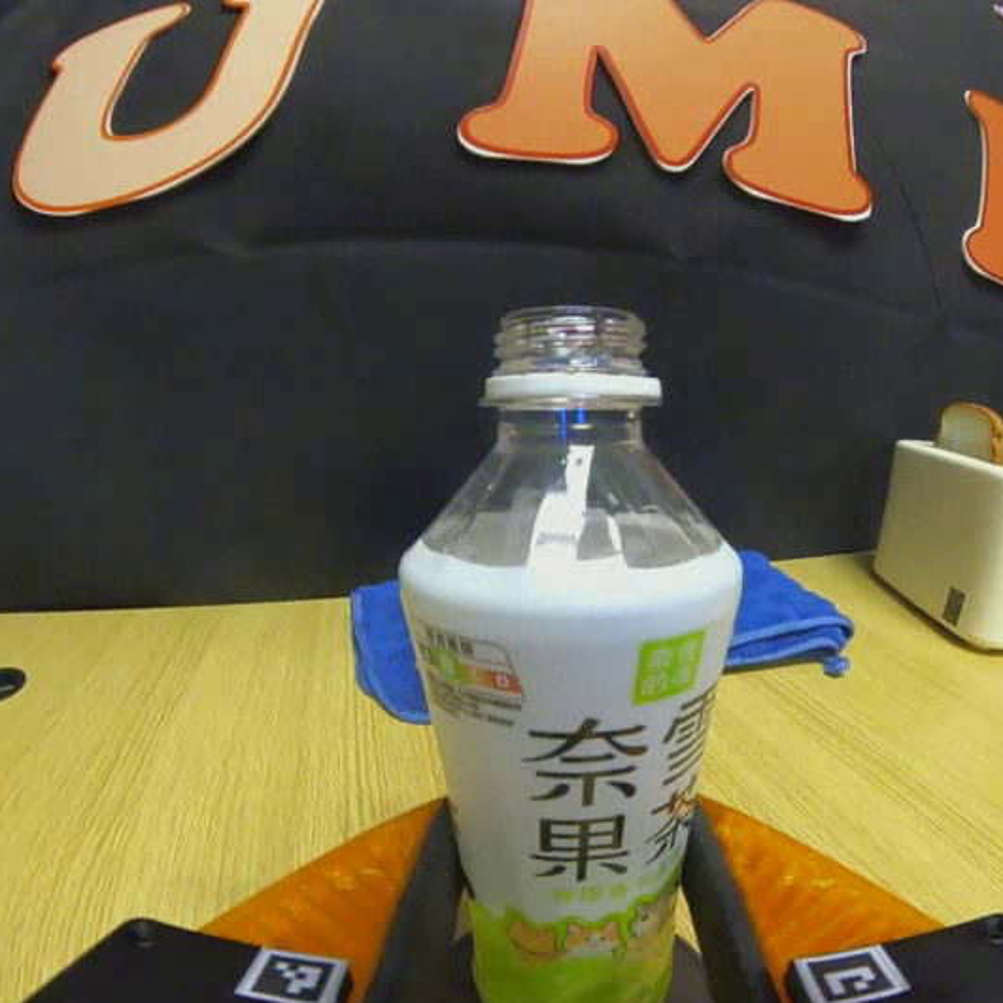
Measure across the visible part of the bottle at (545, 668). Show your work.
Real size: about 4.7 cm
Edges: (416, 645), (713, 699)
Size in pixels = sqrt((713 - 416)^2 + (699 - 645)^2) = 302 px
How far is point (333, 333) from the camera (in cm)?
37.2
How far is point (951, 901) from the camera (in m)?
0.18
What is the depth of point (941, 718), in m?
0.32
